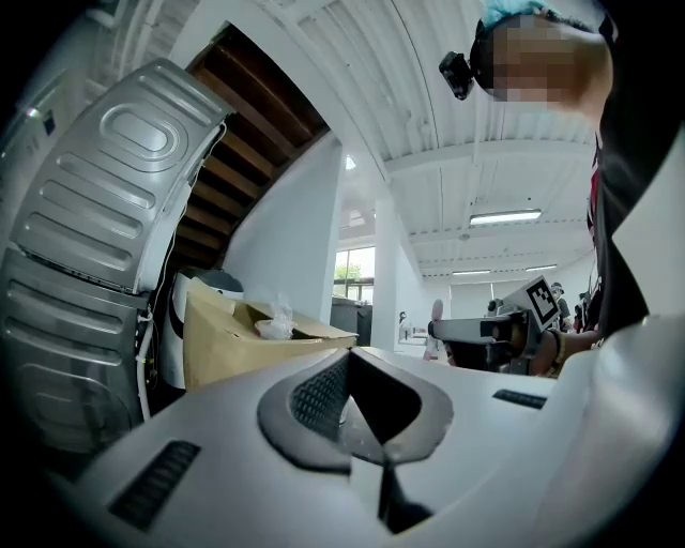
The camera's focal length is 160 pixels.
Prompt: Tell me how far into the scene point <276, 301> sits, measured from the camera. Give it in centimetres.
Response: Somewhere near 54.7 centimetres.

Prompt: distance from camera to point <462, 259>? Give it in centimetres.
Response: About 426.9 centimetres.

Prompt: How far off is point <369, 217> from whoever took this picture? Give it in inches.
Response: About 117.1 inches.

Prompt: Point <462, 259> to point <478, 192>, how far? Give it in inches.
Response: 120.3 inches or so.

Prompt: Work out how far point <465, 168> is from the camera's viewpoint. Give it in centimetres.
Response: I'd estimate 152.1 centimetres.

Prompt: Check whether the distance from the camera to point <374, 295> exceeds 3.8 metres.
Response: no

